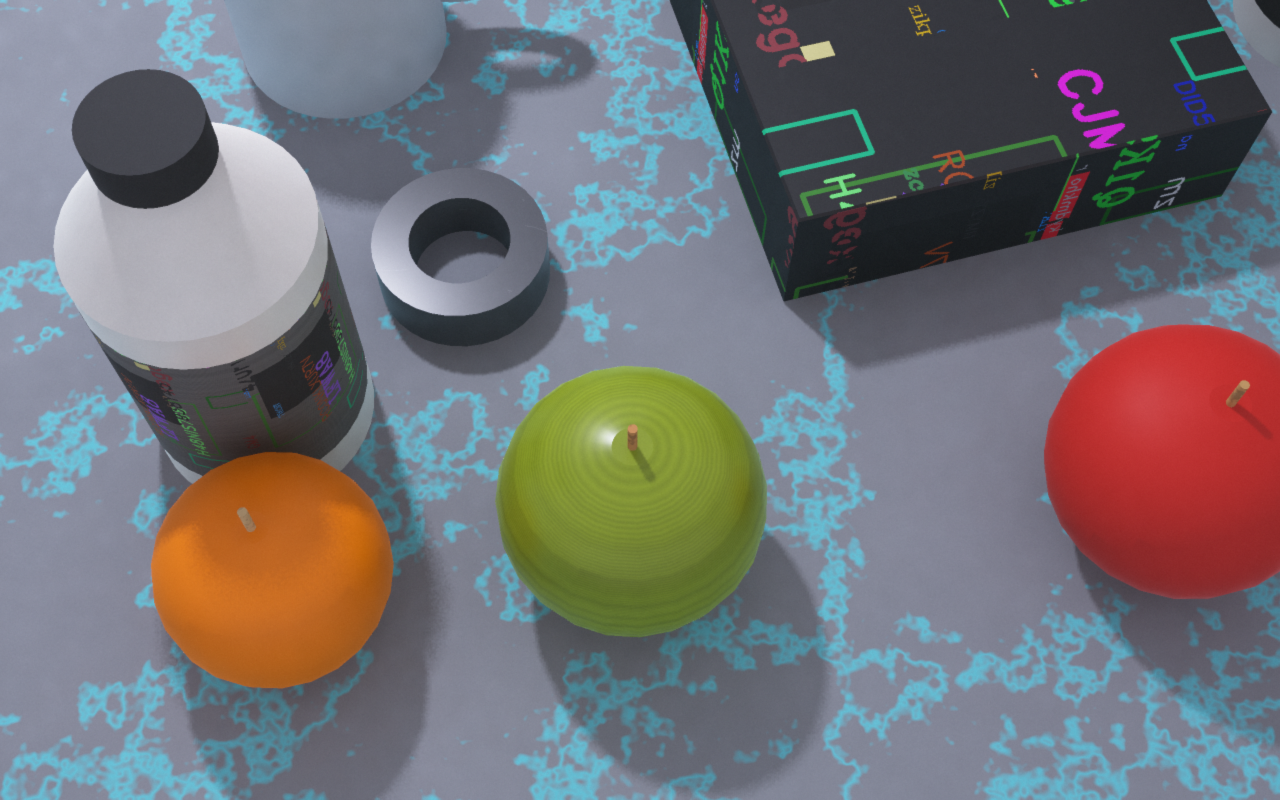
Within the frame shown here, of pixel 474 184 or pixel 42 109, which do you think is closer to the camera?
pixel 474 184

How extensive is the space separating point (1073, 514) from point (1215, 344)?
0.059m

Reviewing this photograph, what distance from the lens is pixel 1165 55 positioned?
48.0 cm

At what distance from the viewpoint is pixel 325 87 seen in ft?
1.669

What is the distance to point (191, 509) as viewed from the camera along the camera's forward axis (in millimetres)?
398

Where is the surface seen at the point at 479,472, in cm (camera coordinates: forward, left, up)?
(46.3, 4.9, -2.2)

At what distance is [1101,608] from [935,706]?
59 mm

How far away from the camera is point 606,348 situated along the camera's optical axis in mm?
483

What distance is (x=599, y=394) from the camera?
403 millimetres

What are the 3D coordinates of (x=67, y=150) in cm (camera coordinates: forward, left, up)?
(51.6, 19.3, 8.4)

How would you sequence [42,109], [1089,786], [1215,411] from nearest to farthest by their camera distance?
1. [1215,411]
2. [1089,786]
3. [42,109]

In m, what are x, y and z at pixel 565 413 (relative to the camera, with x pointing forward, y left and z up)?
(0.401, 0.020, -0.004)

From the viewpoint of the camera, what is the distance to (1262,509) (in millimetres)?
393

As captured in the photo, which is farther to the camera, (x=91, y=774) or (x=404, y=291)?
(x=404, y=291)

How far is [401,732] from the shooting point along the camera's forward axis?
1.398 feet

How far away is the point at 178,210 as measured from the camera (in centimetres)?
35.6

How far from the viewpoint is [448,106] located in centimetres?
52.7

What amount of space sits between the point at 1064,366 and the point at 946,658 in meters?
0.106

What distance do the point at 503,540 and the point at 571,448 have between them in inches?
1.46

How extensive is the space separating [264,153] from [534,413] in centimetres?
9.7

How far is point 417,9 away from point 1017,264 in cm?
21.4

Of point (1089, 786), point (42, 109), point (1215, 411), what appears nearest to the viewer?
point (1215, 411)

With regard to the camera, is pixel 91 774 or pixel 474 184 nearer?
pixel 91 774
